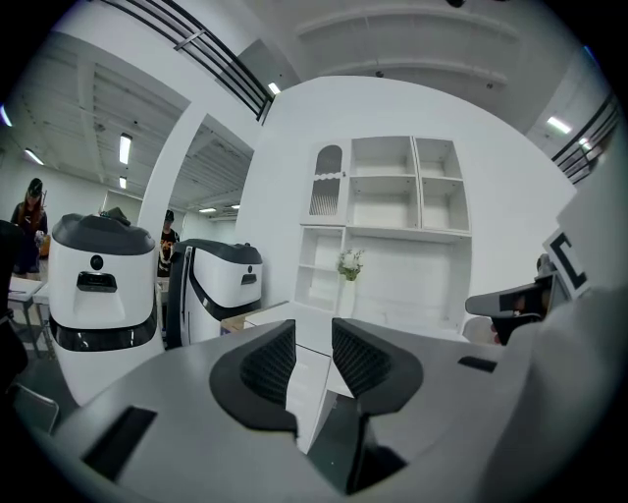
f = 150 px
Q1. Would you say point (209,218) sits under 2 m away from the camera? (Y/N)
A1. N

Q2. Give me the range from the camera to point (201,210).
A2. Roughly 4.822 m.

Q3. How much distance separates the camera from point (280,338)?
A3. It's about 0.089 m away.

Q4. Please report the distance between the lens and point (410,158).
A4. I'd say 0.774 m.

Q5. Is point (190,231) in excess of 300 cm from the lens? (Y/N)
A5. Y

